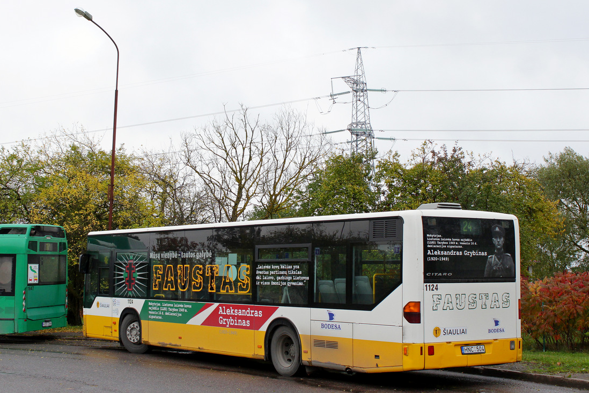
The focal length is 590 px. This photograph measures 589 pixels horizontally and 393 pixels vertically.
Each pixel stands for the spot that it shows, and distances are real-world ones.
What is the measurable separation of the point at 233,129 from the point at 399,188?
11.4m

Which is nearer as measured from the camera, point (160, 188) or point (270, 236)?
point (270, 236)

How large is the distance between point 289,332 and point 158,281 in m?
4.07

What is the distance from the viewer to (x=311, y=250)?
32.7 ft

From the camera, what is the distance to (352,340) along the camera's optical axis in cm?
912

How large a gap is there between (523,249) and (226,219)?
15943mm

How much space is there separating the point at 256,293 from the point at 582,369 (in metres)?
5.69

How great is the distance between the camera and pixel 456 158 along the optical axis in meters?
24.8

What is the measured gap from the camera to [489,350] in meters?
9.08

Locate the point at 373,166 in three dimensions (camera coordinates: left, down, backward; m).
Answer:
(-4.03, -1.52, -30.08)

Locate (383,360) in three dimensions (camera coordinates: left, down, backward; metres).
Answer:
(-1.31, 2.42, -8.66)

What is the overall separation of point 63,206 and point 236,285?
15869 mm

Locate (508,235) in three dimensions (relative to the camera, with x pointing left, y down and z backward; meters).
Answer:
(-3.52, 0.65, -9.66)

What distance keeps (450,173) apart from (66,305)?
1553 cm

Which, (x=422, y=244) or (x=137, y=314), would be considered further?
(x=137, y=314)

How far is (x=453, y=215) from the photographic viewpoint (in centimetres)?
906

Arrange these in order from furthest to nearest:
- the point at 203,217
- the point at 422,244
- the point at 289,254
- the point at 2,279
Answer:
the point at 203,217 > the point at 2,279 > the point at 289,254 > the point at 422,244

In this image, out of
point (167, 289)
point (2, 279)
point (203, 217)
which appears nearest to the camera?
point (167, 289)

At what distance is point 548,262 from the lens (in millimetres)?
45652

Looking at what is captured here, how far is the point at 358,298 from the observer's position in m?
9.15

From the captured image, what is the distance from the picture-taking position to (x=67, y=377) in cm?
998

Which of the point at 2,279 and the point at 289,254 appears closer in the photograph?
the point at 289,254

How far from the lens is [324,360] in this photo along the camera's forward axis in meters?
9.56
